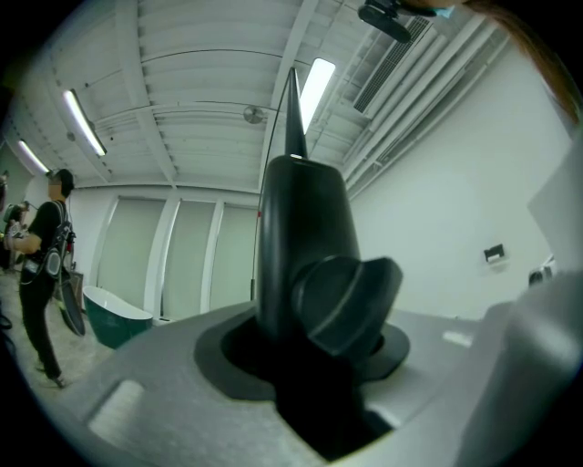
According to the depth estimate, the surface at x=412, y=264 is 117 cm from the camera.
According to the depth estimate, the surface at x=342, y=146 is 163 cm from the camera.
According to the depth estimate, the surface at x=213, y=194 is 213 cm from the camera.
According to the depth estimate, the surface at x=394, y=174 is 145 cm from the camera.
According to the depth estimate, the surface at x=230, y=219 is 225 cm from the camera.
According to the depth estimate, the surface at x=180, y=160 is 163 cm from the camera.
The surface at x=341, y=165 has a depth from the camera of 196 cm.
